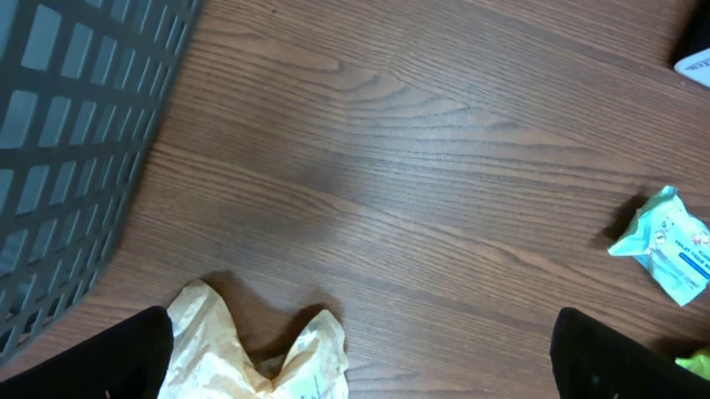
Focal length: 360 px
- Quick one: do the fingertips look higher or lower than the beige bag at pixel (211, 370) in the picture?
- higher
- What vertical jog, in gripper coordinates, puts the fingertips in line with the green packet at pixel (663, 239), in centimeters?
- 11.6 centimeters down
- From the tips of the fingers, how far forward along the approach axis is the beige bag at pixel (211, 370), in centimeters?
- about 14.4 centimeters
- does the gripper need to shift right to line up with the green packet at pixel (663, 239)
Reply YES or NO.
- YES
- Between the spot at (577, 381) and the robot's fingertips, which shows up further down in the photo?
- the spot at (577, 381)
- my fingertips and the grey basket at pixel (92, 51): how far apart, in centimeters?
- about 19.5 centimeters
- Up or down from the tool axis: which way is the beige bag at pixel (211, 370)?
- down
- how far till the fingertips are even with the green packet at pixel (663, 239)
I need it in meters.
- about 0.227 meters
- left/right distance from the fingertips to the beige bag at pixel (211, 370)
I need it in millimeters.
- 126 millimeters to the left
